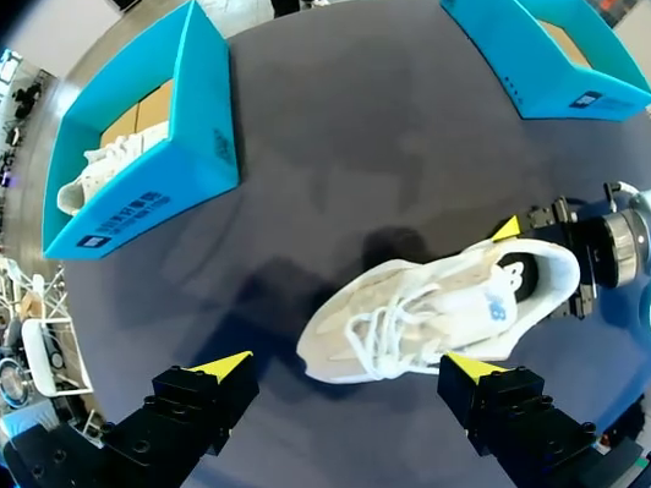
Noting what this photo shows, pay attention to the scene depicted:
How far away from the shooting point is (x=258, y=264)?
30.7 cm

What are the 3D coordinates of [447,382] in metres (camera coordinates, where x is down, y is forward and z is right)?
(0.059, 0.090, 0.051)

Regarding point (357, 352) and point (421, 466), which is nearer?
point (357, 352)

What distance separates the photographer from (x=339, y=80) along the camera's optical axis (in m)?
0.310

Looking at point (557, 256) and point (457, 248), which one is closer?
point (557, 256)

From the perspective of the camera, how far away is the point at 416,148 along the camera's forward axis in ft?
0.941

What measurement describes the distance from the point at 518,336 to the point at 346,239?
0.207m

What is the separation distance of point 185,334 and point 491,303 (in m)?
0.377

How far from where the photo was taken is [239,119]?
329mm

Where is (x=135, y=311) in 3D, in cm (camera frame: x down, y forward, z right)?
(10.5, 34.0, -32.5)

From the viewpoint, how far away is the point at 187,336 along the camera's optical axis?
319mm

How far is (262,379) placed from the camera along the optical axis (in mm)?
297

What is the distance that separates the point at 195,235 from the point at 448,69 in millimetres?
434

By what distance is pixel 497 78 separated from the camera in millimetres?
273

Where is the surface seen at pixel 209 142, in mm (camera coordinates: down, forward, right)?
(-111, 247, -127)

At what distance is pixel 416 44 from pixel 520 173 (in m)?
0.251

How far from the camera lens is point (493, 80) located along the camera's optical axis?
274 mm

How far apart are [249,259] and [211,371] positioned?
9.29 inches

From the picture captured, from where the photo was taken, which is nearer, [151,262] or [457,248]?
[457,248]

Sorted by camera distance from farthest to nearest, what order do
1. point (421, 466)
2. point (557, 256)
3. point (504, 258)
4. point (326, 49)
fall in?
point (326, 49), point (421, 466), point (504, 258), point (557, 256)

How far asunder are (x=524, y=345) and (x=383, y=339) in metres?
0.223

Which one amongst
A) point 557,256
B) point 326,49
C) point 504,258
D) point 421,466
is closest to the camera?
point 557,256

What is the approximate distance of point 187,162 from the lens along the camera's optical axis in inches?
8.73
